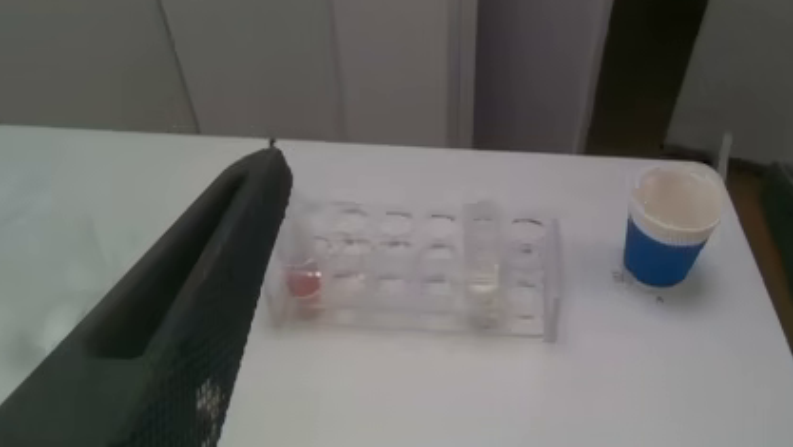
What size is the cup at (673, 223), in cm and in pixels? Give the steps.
True span ≈ 10.9 cm
Edge pixels: (666, 286), (681, 161)
Span in the image = √((681 - 666)² + (286 - 161)²) = 126 px
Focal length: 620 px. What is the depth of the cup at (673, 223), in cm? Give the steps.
Distance from the camera = focal length × true span / span in the image = 620 × 10.9 / 126 = 53.6 cm
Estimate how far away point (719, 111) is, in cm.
165.5
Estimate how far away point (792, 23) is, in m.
1.452
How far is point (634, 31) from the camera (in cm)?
226.9
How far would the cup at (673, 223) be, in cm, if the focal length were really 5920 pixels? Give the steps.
Distance from the camera = focal length × true span / span in the image = 5920 × 10.9 / 126 = 512.1 cm
